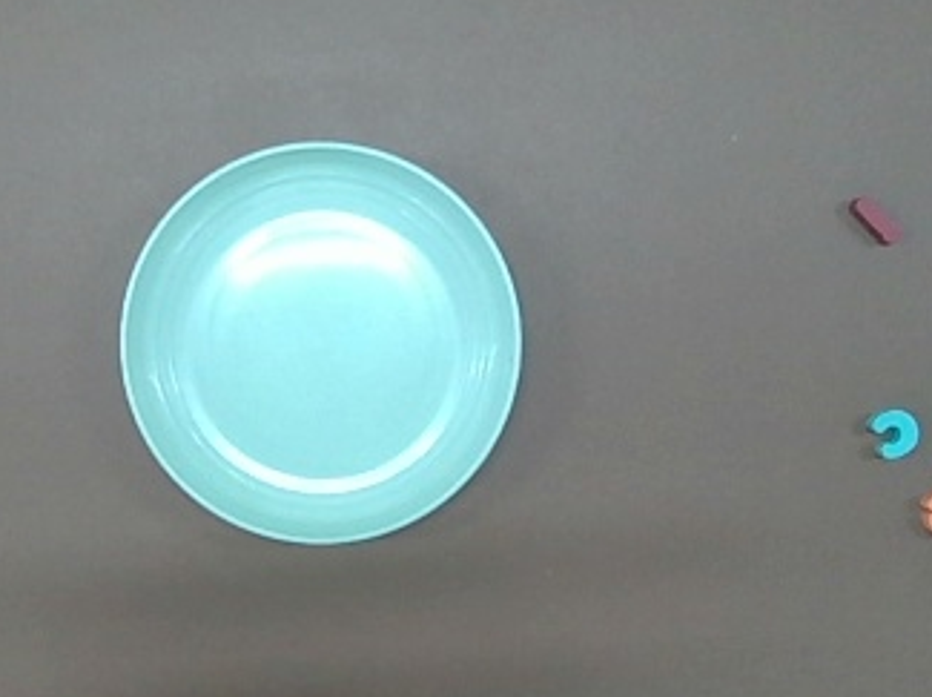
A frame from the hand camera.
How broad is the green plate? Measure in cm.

19.7 cm

